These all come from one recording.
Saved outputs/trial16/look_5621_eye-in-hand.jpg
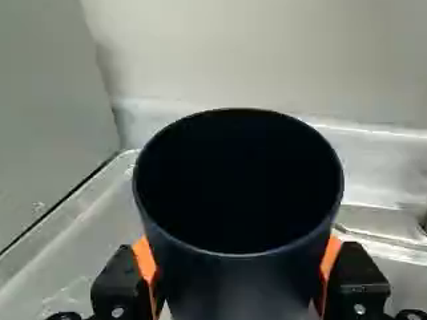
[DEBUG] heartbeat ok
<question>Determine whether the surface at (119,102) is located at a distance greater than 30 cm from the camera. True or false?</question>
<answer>true</answer>
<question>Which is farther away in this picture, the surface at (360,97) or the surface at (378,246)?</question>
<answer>the surface at (360,97)</answer>
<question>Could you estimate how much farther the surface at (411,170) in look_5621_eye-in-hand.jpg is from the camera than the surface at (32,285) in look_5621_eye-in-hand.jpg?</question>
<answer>5.6 cm</answer>
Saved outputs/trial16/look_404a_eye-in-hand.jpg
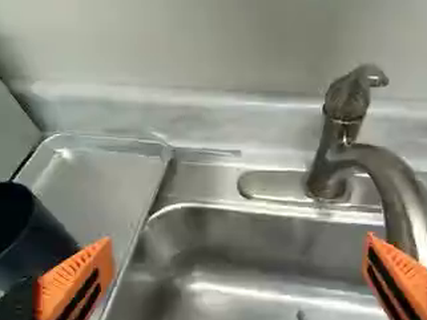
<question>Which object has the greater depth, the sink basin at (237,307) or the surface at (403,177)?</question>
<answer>the sink basin at (237,307)</answer>
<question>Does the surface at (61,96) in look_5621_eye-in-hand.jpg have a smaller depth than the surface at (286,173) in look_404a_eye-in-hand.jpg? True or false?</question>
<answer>true</answer>
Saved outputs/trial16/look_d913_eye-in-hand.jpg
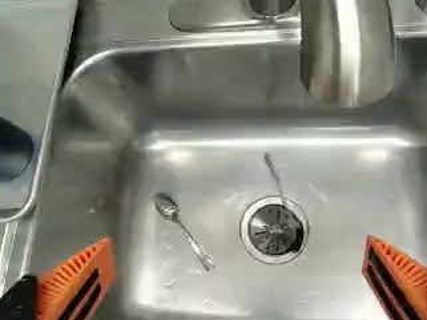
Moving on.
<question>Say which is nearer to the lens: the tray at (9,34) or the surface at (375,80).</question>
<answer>the surface at (375,80)</answer>
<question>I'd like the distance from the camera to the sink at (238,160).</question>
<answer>54.9 cm</answer>
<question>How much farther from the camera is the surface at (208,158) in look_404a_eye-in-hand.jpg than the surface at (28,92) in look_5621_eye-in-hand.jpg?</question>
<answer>16.4 cm</answer>
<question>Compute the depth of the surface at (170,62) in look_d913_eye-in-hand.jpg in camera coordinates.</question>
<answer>43.0 cm</answer>
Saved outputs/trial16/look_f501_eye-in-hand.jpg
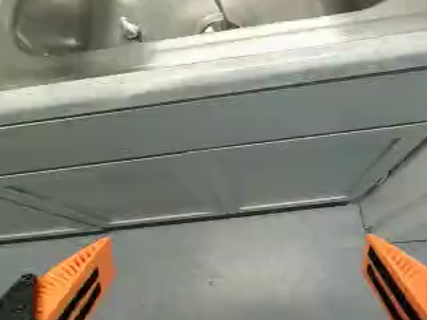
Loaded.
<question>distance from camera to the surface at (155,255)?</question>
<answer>109.6 cm</answer>
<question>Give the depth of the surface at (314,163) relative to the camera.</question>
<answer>68.5 cm</answer>
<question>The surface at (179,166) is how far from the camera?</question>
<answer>64.4 cm</answer>
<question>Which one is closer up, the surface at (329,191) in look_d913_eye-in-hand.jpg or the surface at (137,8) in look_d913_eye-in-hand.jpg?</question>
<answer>the surface at (137,8) in look_d913_eye-in-hand.jpg</answer>
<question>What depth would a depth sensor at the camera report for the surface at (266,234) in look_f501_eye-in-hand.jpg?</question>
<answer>106.2 cm</answer>
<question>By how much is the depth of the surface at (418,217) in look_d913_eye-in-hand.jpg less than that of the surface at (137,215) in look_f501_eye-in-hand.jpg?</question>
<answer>56.3 cm</answer>
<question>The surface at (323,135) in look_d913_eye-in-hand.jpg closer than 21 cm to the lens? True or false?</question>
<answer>false</answer>
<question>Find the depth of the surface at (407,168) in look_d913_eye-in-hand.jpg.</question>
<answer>48.2 cm</answer>
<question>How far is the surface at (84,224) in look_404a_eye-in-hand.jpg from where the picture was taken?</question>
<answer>48.5 cm</answer>
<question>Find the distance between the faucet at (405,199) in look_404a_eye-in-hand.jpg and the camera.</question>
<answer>22.1 cm</answer>
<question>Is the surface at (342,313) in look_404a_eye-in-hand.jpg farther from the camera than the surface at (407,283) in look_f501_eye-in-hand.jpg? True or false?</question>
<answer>true</answer>
